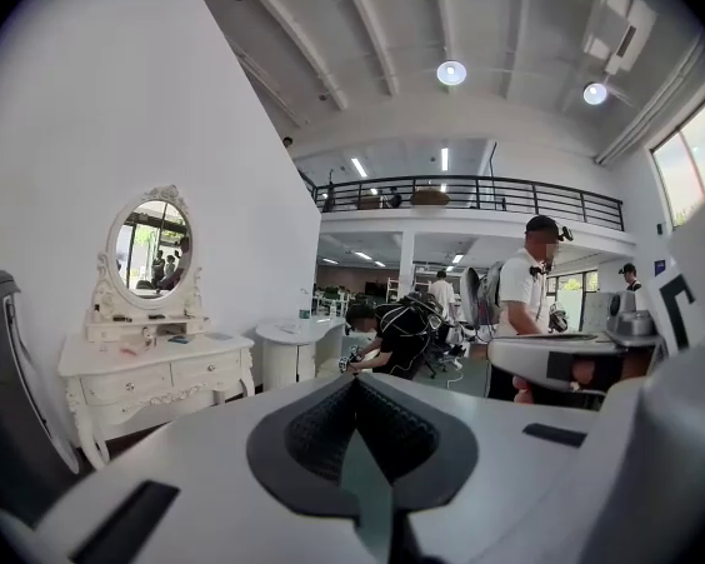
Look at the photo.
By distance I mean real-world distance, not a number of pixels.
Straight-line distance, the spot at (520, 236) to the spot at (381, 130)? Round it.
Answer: 3.89 m
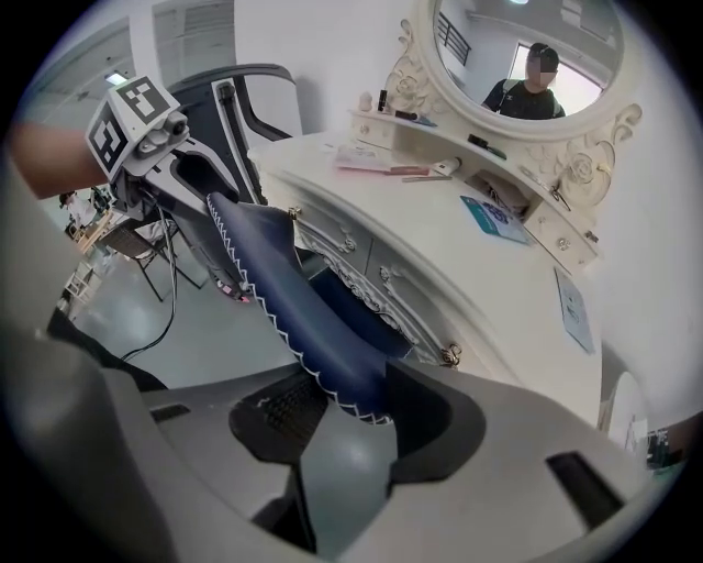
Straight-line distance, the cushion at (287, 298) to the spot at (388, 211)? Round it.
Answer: 0.18 m
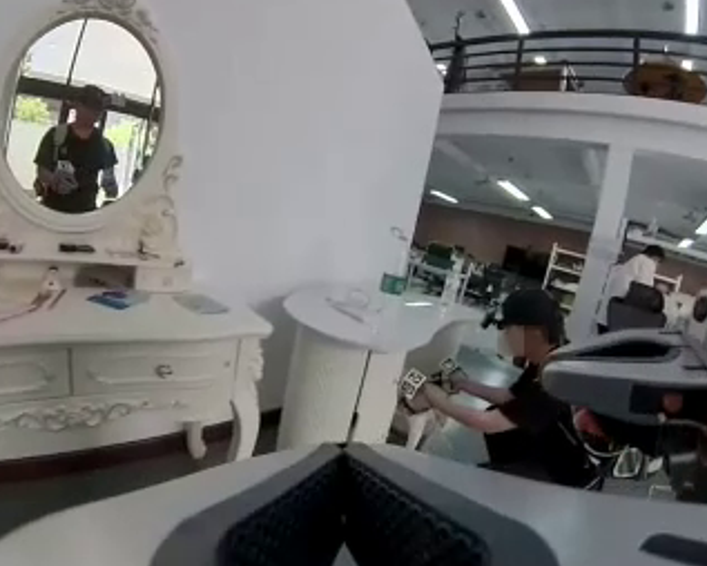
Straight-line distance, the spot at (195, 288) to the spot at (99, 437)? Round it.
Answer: 0.72 m
